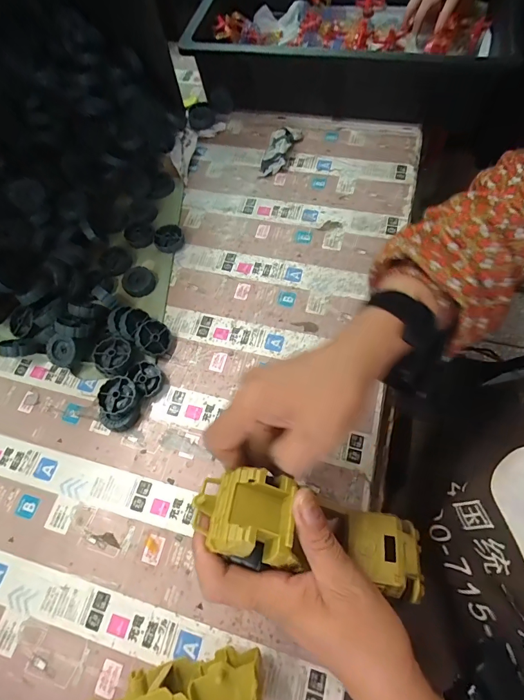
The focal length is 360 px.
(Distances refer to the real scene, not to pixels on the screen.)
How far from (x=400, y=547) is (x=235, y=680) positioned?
0.15 meters

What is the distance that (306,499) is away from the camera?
0.775ft

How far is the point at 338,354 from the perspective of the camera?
249 mm

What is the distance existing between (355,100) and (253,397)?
0.46 m

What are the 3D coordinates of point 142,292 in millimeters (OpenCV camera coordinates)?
(-145, -69, 443)

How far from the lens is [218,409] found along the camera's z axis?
38.5cm

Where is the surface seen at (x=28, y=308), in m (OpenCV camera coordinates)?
(-0.269, -0.048, 0.421)

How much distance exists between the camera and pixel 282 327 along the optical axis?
1.378ft

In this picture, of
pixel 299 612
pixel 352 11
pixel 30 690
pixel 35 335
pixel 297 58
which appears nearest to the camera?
pixel 299 612

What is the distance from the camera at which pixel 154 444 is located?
37.4cm

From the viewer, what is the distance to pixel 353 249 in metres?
0.45

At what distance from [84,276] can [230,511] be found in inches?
13.79

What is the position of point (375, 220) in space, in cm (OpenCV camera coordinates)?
(14.4, -16.4, 46.3)

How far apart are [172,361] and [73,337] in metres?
0.11

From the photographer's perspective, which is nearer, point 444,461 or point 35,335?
point 444,461

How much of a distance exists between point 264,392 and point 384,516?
0.14 m

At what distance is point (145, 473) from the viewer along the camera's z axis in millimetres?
362

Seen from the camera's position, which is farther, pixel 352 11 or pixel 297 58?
pixel 352 11

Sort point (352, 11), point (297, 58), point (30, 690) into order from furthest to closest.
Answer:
point (352, 11)
point (297, 58)
point (30, 690)

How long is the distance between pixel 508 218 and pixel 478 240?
0.03 metres

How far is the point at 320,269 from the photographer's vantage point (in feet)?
1.47

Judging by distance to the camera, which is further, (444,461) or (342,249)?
(342,249)

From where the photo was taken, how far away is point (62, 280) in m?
0.43
